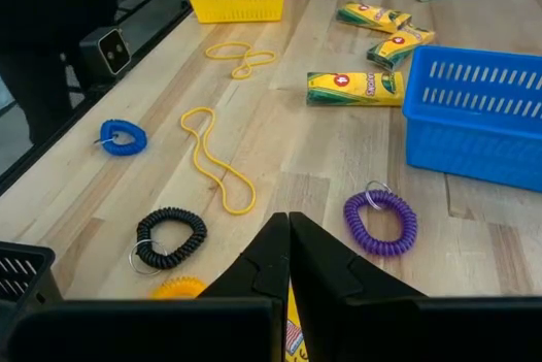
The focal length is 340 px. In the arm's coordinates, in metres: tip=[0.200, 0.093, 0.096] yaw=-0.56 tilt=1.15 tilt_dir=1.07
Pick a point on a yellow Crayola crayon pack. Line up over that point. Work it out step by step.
Yellow Crayola crayon pack: at (336, 89)
Where the gripper would land: (307, 349)
Gap right in the picture ≈ 0.050 m
Gap up in the picture ≈ 0.229 m
Picture right, in the arm's axes = (cos(yaw), sin(yaw)) = (cos(-0.56), sin(-0.56)) = (0.847, -0.531)
Picture up, in the arm's axes = (-sin(yaw), cos(yaw)) = (0.531, 0.847)
Move = gap right × picture right + gap up × picture up = 0.050 × (0.847, -0.531) + 0.229 × (0.531, 0.847) = (0.164, 0.167) m
Goal = tip + move = (0.200, 0.093) + (0.164, 0.167) = (0.364, 0.260) m
Distance to move = √(0.164² + 0.167²) = 0.234 m
Lined up to begin with (within 0.02 m)? 0.234 ≥ 0.02, so no
